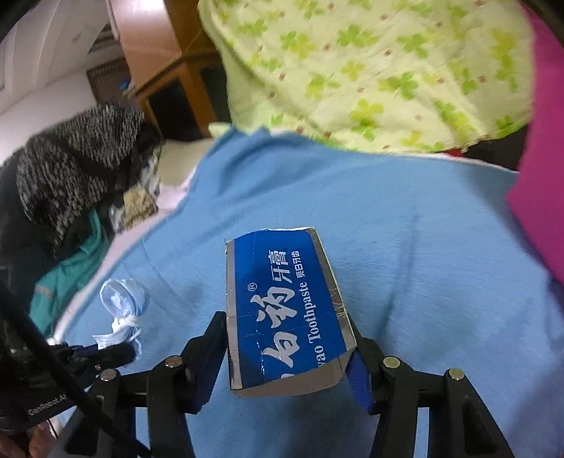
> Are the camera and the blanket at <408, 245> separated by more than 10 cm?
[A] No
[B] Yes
[B] Yes
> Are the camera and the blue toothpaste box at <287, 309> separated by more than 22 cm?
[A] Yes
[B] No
[B] No
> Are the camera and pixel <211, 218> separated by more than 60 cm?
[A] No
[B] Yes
[A] No
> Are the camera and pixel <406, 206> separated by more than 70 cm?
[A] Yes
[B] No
[B] No
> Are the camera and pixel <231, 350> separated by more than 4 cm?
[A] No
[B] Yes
[B] Yes
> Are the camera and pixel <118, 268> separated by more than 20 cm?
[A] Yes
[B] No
[A] Yes
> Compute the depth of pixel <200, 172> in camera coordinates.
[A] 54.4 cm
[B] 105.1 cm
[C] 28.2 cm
[A] 54.4 cm
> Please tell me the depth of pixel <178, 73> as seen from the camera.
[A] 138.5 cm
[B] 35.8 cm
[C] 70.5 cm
[C] 70.5 cm
